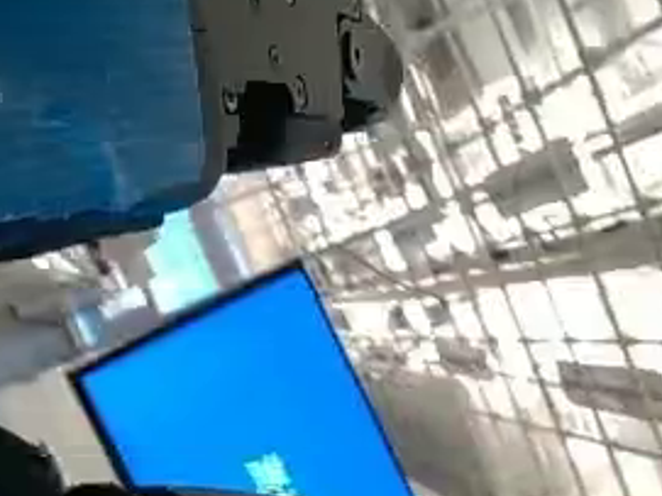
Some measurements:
Input: Estimate how far from the lens the blue screen near (321, 431) is.
(A) 2.3 feet (B) 4.3 feet
Output: B
Input: Compute the norm of the vector from the blue screen near (321, 431) to point (208, 338).
(A) 0.7 feet (B) 1.1 feet
Output: A
Input: Kindly provide the distance between point (313, 450) and point (318, 362).
(A) 0.8 feet (B) 0.4 feet
Output: B
Input: Estimate the real-world distance between point (201, 343) and point (177, 431).
(A) 1.3 feet (B) 0.7 feet (C) 0.4 feet
Output: C
Input: Distance of point (177, 431) from the lens?
(A) 2.1 feet (B) 4.2 feet
Output: B
Input: Please tell me the depth of point (272, 455) as seen from the camera.
(A) 4.3 feet (B) 1.2 feet (C) 7.9 feet (D) 2.3 feet
Output: A
